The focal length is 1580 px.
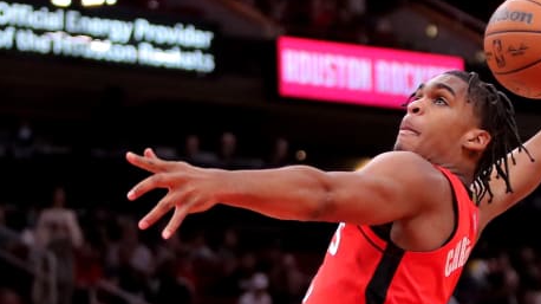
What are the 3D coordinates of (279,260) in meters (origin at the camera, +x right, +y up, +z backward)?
(0.09, -1.08, -15.71)

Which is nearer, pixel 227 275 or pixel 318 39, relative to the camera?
pixel 227 275

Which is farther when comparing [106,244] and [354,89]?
[354,89]

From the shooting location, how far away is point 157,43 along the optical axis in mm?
17420

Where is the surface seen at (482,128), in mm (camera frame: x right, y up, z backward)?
(622, 69, -4627)

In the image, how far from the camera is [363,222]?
4.02 meters

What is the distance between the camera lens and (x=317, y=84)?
18.4 metres

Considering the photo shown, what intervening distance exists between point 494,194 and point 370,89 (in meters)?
13.7

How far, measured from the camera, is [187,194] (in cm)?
357

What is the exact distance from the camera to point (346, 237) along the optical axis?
14.7 ft

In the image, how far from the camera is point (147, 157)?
3.56 meters

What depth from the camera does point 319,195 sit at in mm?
3810

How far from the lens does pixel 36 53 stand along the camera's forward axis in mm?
16577

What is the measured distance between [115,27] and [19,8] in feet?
3.63

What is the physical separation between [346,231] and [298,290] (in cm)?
1080

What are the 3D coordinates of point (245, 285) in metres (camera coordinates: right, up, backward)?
(-0.24, -1.27, -15.04)

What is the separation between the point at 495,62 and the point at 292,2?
52.3 feet

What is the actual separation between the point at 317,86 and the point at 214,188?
1481 cm

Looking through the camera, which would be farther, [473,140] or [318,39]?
[318,39]

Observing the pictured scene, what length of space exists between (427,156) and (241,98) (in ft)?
50.7

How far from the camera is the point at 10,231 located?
49.0ft

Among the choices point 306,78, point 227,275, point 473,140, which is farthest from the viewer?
point 306,78

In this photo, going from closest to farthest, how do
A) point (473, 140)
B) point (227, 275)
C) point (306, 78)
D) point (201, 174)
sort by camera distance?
point (201, 174)
point (473, 140)
point (227, 275)
point (306, 78)
